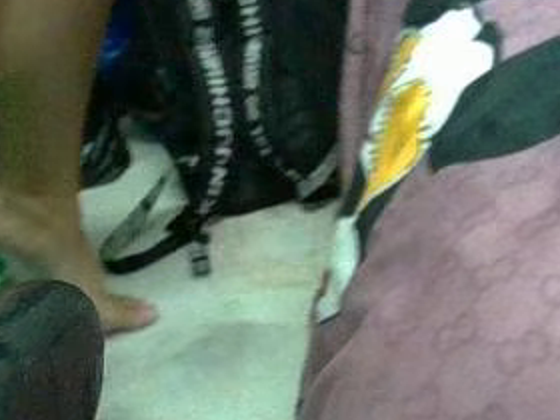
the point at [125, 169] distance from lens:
124 centimetres
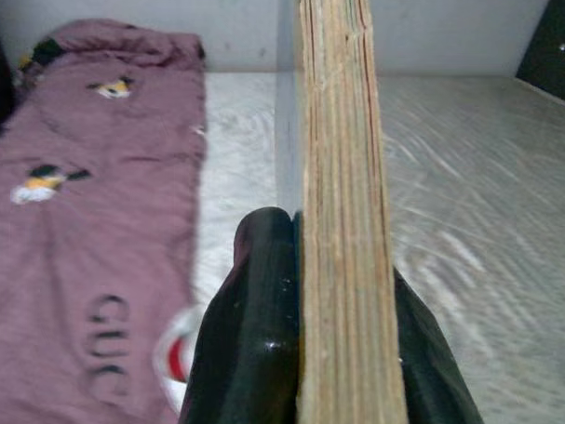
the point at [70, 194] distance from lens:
65 centimetres
